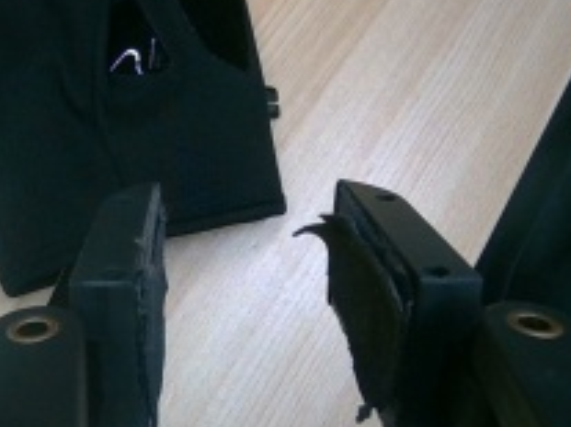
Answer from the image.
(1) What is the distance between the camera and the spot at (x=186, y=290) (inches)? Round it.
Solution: Roughly 7 inches.
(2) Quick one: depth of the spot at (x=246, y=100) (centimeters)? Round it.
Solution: The spot at (x=246, y=100) sits about 20 centimeters away.
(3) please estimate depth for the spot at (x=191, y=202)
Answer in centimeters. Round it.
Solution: That's 18 centimeters.
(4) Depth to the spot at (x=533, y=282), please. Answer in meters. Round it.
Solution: Looks like 0.26 meters.
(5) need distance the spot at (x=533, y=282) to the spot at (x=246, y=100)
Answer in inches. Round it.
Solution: roughly 6 inches
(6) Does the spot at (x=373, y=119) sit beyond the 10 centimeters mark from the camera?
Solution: yes
